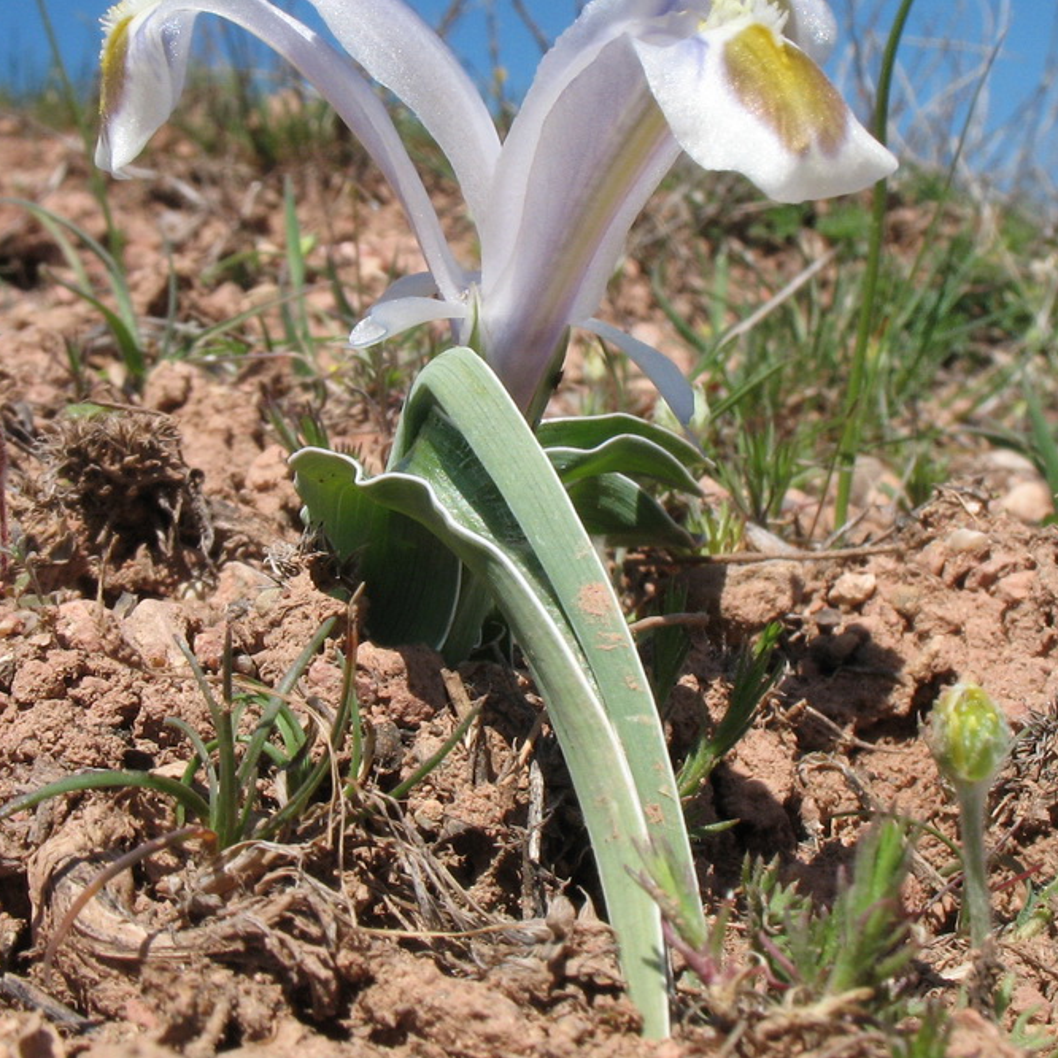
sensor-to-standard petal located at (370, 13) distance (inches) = 5.4
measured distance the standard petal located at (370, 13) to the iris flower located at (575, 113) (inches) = 0.8
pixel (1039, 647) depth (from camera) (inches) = 6.4
